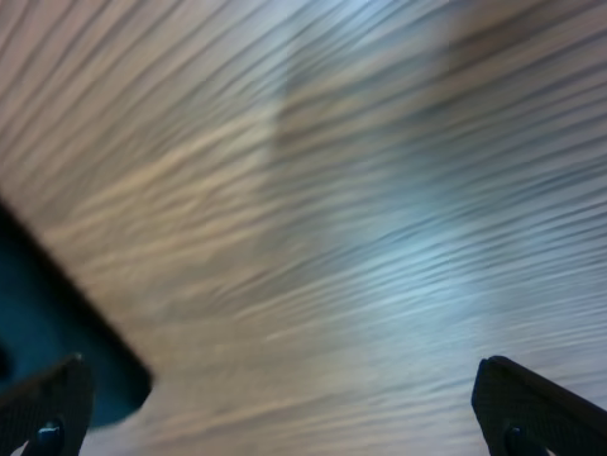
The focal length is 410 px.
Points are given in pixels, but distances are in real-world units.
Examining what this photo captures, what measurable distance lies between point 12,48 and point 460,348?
24.8cm

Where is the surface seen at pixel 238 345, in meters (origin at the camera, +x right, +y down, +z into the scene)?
(-0.038, 0.069, 0.239)

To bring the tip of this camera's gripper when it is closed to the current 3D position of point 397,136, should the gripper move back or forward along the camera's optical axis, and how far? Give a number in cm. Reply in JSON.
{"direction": "forward", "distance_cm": 6.0}

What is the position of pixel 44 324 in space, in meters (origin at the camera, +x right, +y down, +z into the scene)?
(-0.167, 0.062, 0.255)

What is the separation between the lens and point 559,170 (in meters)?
0.147

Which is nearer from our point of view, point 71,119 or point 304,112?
point 304,112

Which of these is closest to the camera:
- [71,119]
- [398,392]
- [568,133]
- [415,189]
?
[568,133]

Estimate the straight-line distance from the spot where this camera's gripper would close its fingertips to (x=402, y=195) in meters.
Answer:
0.097

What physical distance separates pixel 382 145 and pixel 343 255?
55mm

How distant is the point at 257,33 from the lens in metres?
0.147

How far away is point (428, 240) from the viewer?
0.571ft

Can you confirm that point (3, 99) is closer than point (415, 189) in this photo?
No

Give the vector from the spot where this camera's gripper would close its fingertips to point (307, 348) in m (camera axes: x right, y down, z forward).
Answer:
(0.007, 0.032, 0.132)

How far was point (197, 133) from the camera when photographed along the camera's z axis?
0.571ft

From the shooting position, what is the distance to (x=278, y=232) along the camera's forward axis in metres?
0.191

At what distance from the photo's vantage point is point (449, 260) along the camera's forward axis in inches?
6.95

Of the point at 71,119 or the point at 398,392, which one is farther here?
the point at 398,392

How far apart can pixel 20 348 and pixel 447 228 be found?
0.899ft

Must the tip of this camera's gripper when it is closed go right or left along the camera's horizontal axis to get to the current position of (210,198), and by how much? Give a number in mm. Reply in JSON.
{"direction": "left", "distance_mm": 39}

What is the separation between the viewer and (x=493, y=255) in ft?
0.558

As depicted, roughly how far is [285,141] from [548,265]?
116mm

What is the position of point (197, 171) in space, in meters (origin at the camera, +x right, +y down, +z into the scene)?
(-0.048, -0.026, 0.184)

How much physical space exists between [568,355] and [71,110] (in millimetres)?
250

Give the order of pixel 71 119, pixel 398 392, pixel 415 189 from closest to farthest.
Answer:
pixel 415 189 → pixel 71 119 → pixel 398 392

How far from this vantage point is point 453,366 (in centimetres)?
20.7

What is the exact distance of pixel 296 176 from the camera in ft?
0.570

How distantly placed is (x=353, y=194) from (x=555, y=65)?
0.263ft
